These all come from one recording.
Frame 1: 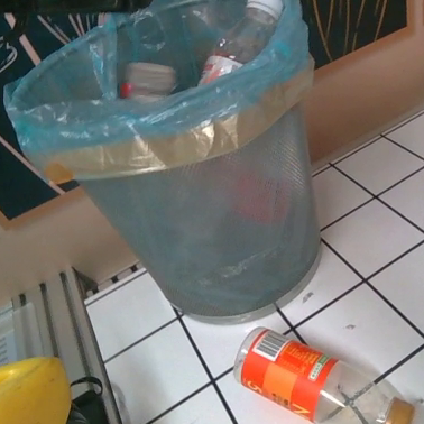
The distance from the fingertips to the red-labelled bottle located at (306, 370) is 30.7 cm.
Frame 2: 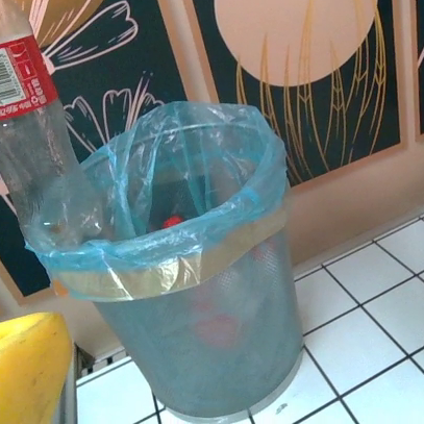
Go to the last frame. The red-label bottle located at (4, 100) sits 24.9 cm from the gripper's fingertips.
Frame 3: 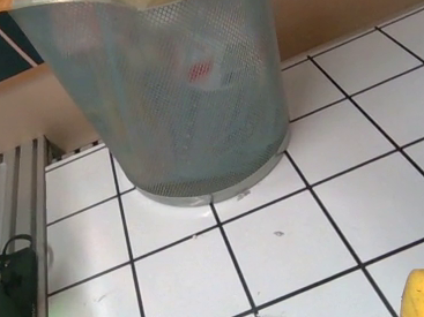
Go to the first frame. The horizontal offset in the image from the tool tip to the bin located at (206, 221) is 6.0 cm to the left.
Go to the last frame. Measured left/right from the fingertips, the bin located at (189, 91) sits 1.8 cm to the right.
